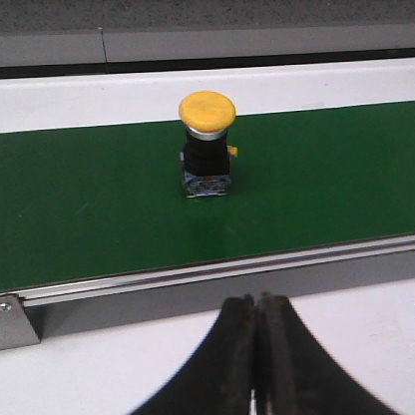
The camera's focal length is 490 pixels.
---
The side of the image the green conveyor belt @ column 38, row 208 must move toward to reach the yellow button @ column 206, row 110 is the right.
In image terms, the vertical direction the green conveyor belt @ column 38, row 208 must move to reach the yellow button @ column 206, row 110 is up.
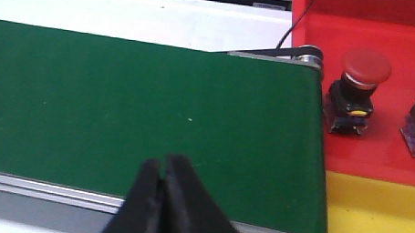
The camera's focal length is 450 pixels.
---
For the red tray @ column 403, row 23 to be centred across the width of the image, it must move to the left.
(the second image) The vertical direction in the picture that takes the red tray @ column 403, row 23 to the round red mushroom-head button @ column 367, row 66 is down.
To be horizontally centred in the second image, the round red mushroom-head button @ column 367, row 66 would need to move left.
